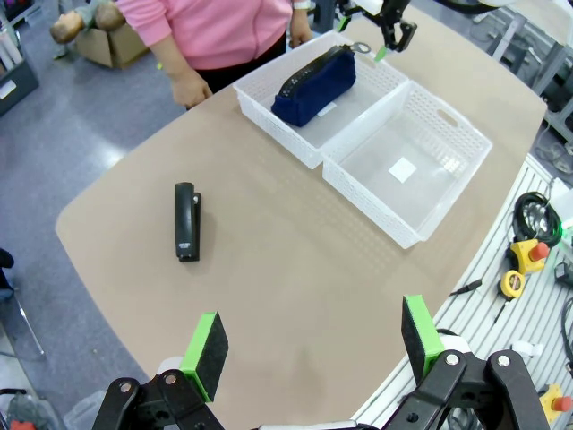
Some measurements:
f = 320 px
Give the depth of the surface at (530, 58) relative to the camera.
2195 mm.

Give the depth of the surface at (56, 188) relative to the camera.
1542 mm.

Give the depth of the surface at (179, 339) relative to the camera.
445 mm.

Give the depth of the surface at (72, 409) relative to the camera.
1063 mm.

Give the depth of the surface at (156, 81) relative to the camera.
1888 mm.

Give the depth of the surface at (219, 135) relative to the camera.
597 mm.

